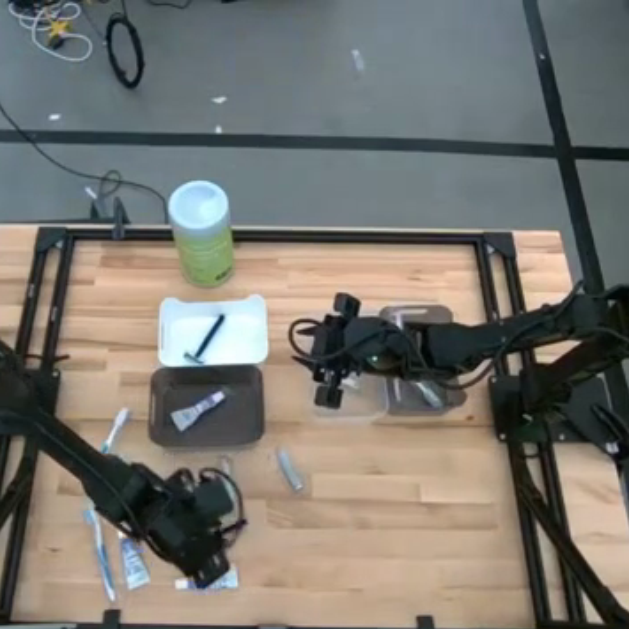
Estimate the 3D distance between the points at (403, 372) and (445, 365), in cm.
6.7
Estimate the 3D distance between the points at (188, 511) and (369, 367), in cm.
33.6
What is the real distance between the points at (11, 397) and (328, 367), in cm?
42.4
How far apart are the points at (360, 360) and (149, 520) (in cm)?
37.2
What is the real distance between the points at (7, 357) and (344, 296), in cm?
48.9
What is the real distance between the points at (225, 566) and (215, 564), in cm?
1.6
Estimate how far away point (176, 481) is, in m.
0.888
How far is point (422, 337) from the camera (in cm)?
81.0
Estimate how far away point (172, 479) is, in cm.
89.3
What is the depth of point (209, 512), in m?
0.804
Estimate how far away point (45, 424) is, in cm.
66.3
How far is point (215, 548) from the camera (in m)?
0.807
